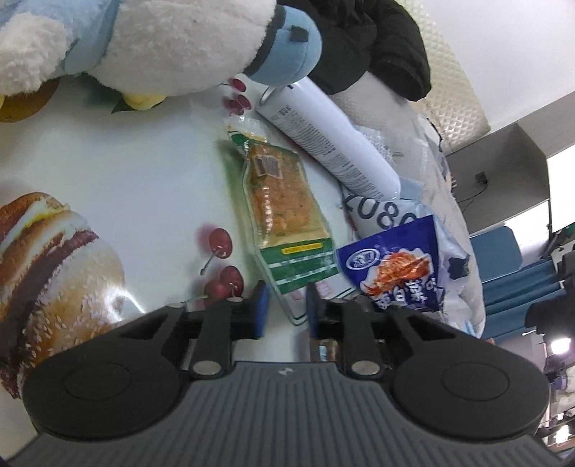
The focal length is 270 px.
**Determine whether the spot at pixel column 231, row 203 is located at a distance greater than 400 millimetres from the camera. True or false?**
false

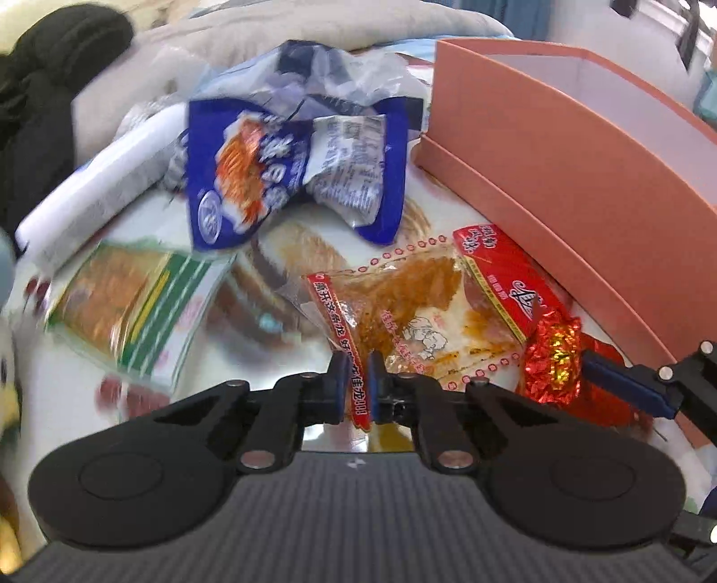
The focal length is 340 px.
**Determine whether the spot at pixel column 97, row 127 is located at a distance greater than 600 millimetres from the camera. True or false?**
false

